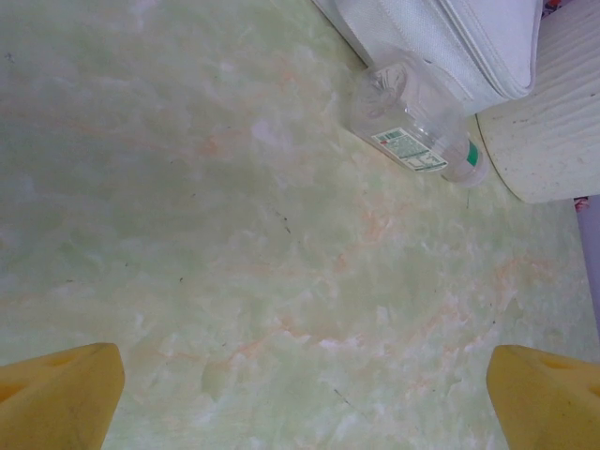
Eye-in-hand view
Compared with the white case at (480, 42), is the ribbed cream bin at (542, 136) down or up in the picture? down
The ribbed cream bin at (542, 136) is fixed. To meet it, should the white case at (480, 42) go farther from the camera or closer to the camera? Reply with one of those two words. farther
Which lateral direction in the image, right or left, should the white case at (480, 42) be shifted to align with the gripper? left
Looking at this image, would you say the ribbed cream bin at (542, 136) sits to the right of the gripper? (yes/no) yes
